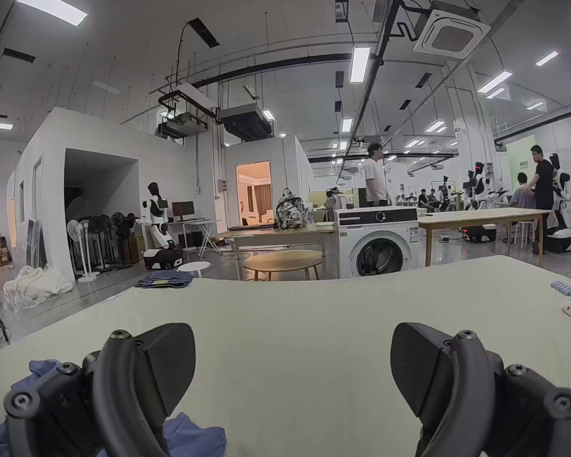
### How much distance lies between the point at (x=247, y=365) and the point at (x=428, y=229), point to point in m?
1.54

### Which object lies further away from the lens, the point at (x=428, y=229) or the point at (x=247, y=365)?
point at (x=428, y=229)

### Which one's nearer, the point at (x=292, y=168) or the point at (x=407, y=318)?
point at (x=407, y=318)

### Between the point at (x=292, y=168) and the point at (x=416, y=85), what's the distance in m?
5.88

### I'm trying to figure out if the point at (x=158, y=209) or the point at (x=416, y=85) is closer to the camera. Which?
point at (x=158, y=209)

